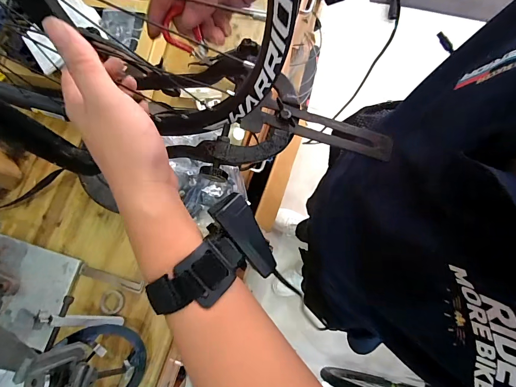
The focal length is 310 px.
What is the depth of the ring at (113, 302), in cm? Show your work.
Opposite edges: (99, 302), (125, 302)
True size ≈ 5.1 cm
Size in the image = 125 - 99 = 26 px
Depth = focal length * true size / size in the image = 310 * 5.1 / 26 = 60.8 cm
